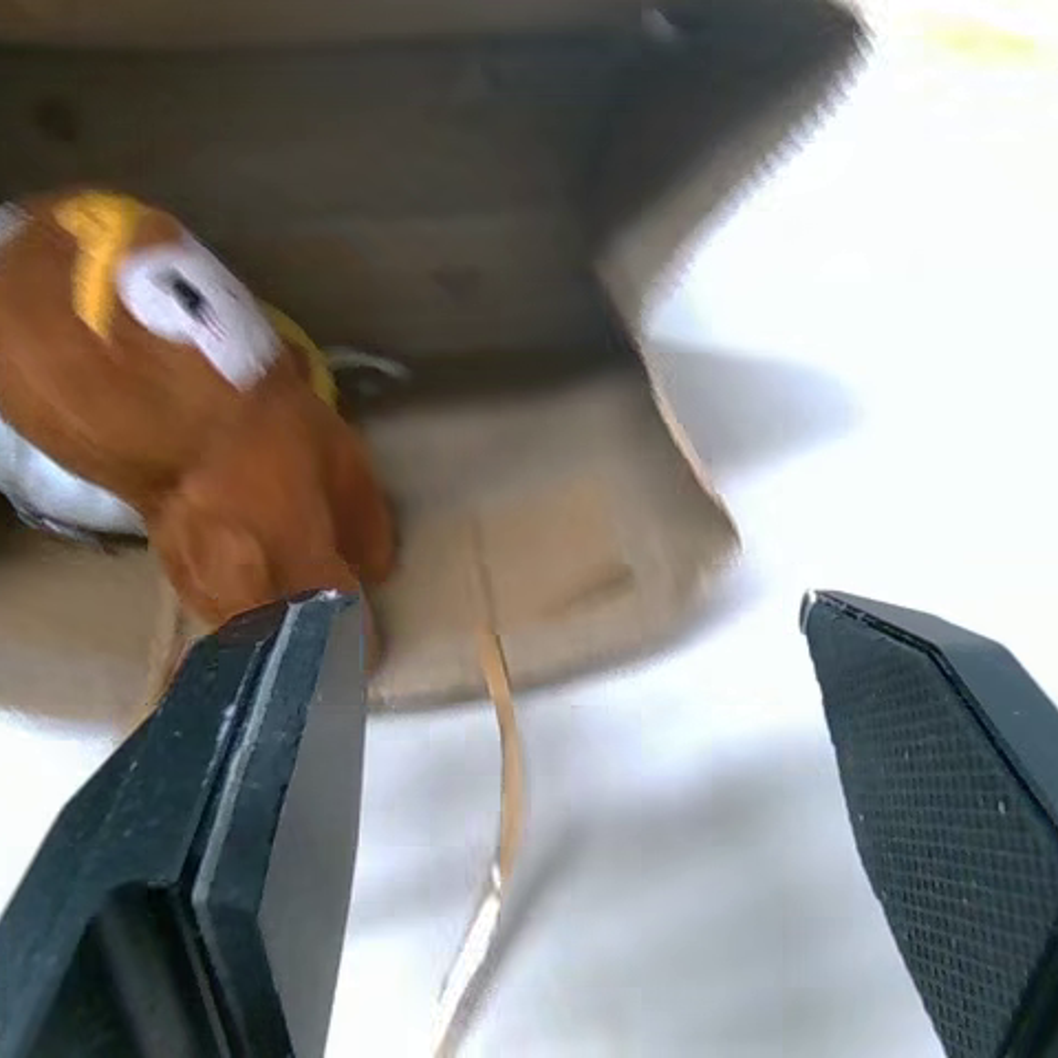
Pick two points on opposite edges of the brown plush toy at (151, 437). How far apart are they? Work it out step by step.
Physical span ≈ 6.6 cm
Endpoints: (69, 530), (267, 308)
Span in the image = √((267 - 69)² + (530 - 308)²) = 297 px
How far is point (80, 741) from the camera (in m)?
0.190
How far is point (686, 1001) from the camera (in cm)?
15.5
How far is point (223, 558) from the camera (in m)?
0.167
